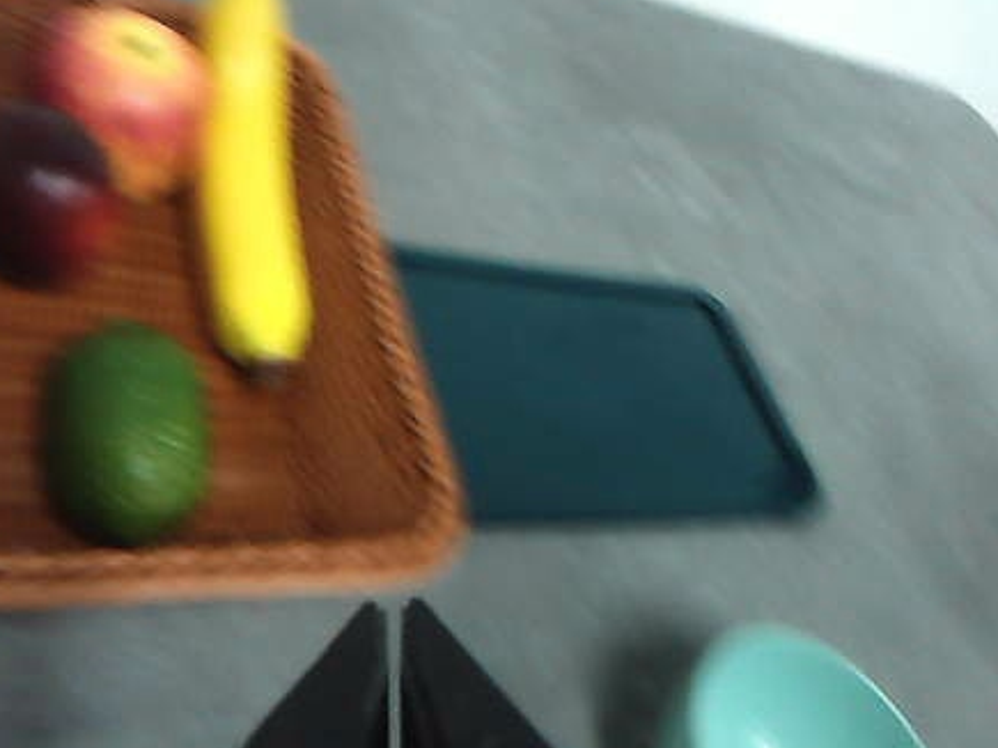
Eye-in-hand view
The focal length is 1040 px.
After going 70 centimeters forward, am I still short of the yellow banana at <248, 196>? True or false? false
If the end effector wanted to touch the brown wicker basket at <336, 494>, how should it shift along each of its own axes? 2.4 centimeters to the left / 10.9 centimeters down / 25.4 centimeters forward
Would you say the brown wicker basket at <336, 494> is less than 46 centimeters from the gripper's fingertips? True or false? true
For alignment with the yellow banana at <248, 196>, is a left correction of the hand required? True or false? true
